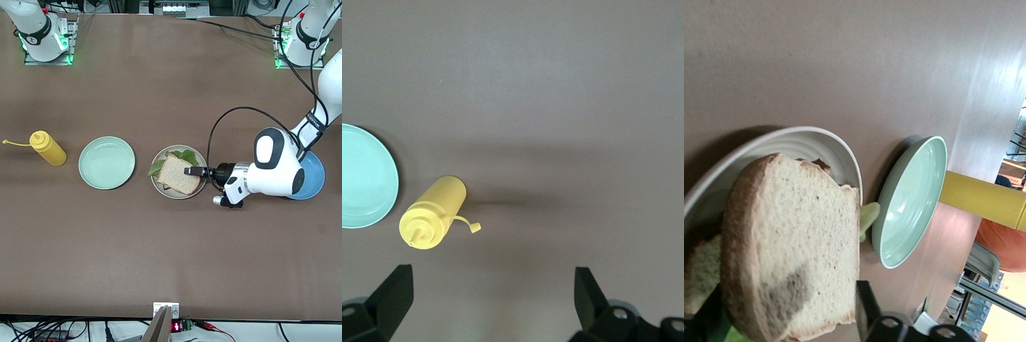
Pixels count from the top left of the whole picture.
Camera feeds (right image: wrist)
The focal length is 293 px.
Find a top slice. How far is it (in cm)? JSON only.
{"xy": [797, 241], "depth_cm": 15.5}
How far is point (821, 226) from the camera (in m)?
0.17
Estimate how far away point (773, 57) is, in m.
0.19
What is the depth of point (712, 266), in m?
0.18
